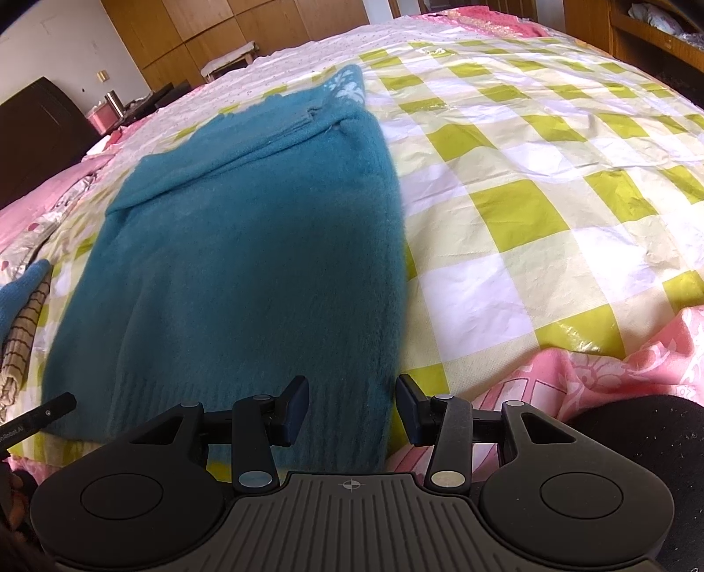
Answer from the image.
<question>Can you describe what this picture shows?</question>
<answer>A black two-jawed gripper is in front of a fuzzy teal garment laid on a green-and-white chequered cover, with pink fabric nearby and wooden cabinets in the background.</answer>
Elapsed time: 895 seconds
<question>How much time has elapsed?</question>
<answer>895 seconds</answer>
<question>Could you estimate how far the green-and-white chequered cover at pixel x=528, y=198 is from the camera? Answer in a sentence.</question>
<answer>The camera sees the green-and-white chequered cover at pixel x=528, y=198 at a depth of 0.207 metres.</answer>
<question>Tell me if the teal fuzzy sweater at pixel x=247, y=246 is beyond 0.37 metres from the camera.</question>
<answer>no</answer>
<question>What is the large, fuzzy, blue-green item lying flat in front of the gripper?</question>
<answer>It looks like a folded knitted garment, such as a sweater.</answer>
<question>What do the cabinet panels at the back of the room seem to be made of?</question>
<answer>They seem to be made of wood.</answer>
